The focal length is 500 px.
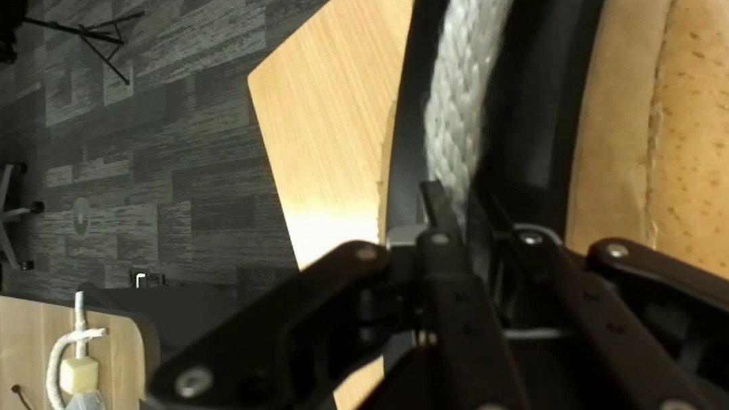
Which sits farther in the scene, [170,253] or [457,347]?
[170,253]

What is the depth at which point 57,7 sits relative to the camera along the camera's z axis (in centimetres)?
287.7

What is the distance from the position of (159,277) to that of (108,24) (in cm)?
126.3

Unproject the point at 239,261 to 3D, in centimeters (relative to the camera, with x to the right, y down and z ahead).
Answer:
(-44.5, 20.0, 179.7)

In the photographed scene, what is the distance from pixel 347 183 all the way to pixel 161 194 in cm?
205.7

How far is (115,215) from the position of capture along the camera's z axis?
8.080 feet

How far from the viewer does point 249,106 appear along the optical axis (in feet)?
5.811

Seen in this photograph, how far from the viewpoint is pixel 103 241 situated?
2.545 m

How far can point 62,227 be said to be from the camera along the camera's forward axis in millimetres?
2882

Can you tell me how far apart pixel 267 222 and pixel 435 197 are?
1580 mm

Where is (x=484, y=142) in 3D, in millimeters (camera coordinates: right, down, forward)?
(38, -20, 157)

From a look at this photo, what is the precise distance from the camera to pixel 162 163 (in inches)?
85.06

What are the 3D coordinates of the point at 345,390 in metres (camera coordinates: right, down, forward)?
(-0.004, 0.042, 0.114)

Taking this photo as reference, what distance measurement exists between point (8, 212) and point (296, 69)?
3613 millimetres

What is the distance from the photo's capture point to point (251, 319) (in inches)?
3.85

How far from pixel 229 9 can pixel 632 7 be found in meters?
1.912

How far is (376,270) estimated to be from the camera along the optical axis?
0.114m

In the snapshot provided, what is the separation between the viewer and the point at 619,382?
0.240ft

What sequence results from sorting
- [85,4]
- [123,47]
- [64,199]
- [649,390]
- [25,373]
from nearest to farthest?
[649,390], [25,373], [123,47], [85,4], [64,199]

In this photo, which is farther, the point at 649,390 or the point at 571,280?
the point at 571,280

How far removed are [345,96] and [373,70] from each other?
25 millimetres

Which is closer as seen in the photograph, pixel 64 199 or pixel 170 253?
pixel 170 253

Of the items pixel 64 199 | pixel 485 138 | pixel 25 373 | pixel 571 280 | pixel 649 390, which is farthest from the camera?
pixel 64 199
